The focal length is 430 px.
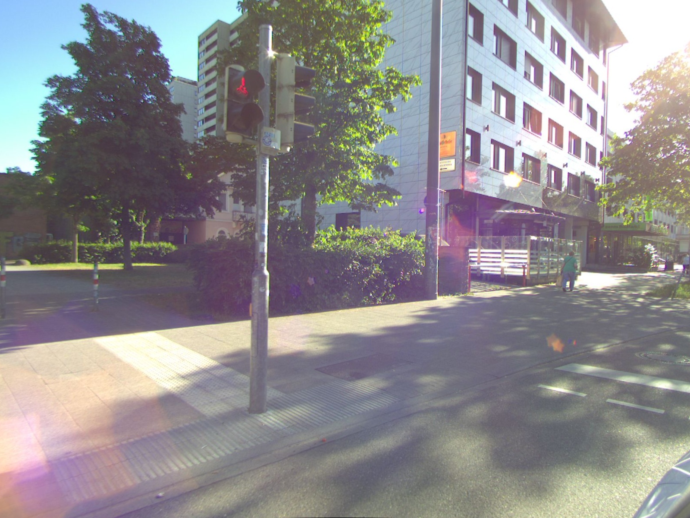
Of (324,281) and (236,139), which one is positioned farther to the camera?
(324,281)

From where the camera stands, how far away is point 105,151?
16090mm

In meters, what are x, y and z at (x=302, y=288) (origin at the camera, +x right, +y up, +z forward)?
(-1.00, -0.67, 10.05)

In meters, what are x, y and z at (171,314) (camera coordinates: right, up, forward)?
(-3.38, -1.05, 8.31)

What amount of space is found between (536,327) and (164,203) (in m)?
15.3

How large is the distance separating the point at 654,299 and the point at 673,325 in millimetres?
5589

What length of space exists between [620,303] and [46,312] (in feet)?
47.2

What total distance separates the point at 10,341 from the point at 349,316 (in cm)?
569

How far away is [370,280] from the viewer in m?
11.6

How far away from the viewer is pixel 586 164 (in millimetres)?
34452

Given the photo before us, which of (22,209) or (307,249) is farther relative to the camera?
(22,209)

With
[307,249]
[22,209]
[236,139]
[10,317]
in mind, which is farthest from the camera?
[22,209]

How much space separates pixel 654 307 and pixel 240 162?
11.9 metres

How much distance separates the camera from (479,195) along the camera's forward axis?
81.4 feet

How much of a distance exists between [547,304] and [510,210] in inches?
505

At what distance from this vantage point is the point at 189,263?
31.2ft

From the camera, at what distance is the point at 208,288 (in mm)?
9358

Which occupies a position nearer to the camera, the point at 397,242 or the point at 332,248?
the point at 332,248

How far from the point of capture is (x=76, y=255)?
26.6 m

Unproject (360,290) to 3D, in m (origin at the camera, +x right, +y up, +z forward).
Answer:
(0.42, -0.81, 11.42)

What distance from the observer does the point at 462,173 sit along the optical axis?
68.8ft

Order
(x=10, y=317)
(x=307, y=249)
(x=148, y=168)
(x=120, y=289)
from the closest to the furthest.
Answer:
(x=10, y=317) < (x=307, y=249) < (x=120, y=289) < (x=148, y=168)

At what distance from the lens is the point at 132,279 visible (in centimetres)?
1392
